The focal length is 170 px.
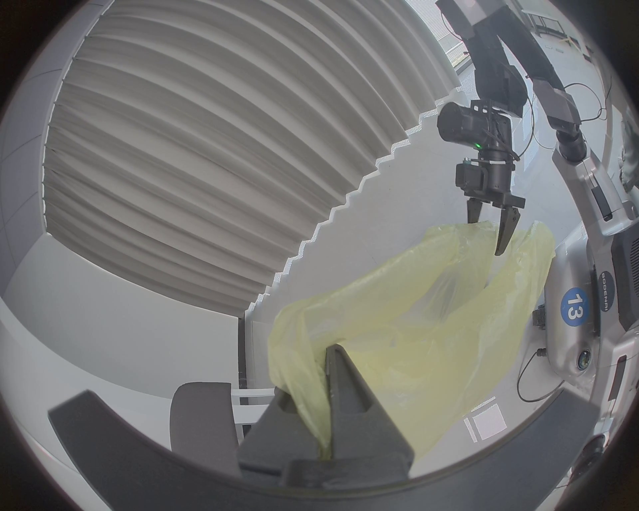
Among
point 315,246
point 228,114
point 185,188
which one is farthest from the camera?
point 315,246

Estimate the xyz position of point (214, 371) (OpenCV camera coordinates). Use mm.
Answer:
(-1059, 1152, 1366)

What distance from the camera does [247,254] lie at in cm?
149.6

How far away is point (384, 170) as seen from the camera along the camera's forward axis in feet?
4.031

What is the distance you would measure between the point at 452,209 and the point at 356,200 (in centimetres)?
74.5

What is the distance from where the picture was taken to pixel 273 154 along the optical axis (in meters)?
1.025

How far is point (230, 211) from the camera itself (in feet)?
4.038

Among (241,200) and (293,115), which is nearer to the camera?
(293,115)

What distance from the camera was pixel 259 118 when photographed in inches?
34.18

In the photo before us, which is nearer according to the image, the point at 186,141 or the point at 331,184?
the point at 186,141

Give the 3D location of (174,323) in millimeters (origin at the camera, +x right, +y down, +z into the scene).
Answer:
(-1522, 705, 1395)

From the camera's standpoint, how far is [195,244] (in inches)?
51.41

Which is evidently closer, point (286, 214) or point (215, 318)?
point (286, 214)

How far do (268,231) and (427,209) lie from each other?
119.5cm

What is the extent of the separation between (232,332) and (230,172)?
173.2 centimetres

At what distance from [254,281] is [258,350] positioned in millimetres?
711

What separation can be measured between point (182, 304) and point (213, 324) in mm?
435

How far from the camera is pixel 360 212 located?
4.108 feet

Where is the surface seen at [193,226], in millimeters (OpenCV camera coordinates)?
(-1029, -239, 1196)

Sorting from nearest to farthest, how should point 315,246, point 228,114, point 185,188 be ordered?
1. point 228,114
2. point 185,188
3. point 315,246

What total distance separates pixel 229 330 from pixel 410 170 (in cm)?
238.4

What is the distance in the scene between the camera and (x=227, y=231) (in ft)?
4.476

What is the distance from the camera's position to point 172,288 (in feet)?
4.955
